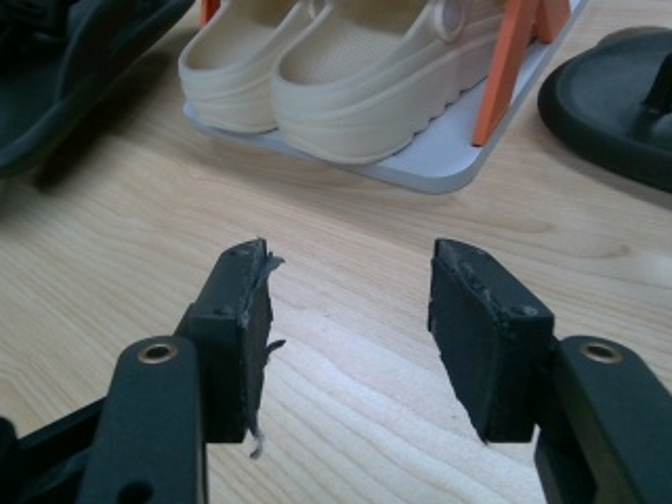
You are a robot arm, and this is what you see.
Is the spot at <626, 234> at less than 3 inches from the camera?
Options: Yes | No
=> No
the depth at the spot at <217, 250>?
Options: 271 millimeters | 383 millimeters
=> 271 millimeters
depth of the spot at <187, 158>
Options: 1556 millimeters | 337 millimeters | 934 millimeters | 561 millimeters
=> 337 millimeters
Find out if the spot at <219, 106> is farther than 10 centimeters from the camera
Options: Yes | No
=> Yes
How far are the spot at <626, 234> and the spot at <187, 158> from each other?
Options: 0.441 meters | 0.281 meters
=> 0.281 meters
